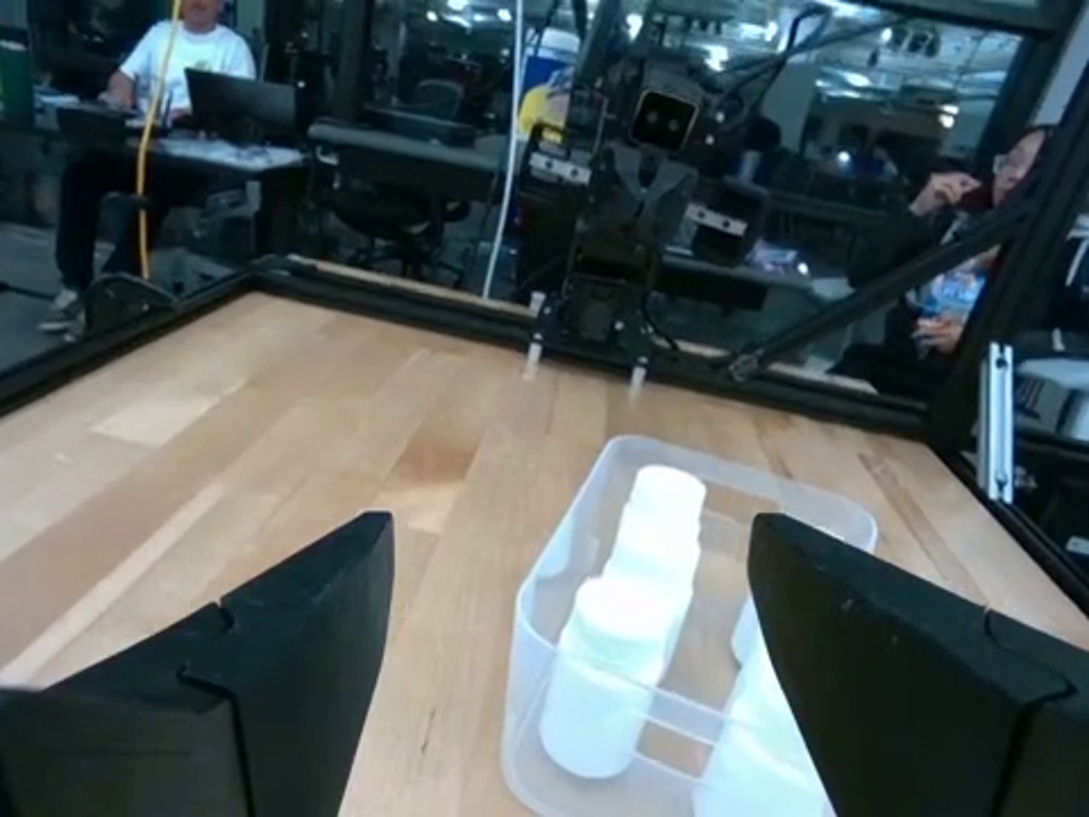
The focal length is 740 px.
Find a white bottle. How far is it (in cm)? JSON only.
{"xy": [604, 738], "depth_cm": 25.4}
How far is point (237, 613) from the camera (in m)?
0.072
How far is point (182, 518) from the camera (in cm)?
39.8
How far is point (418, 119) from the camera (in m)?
1.208
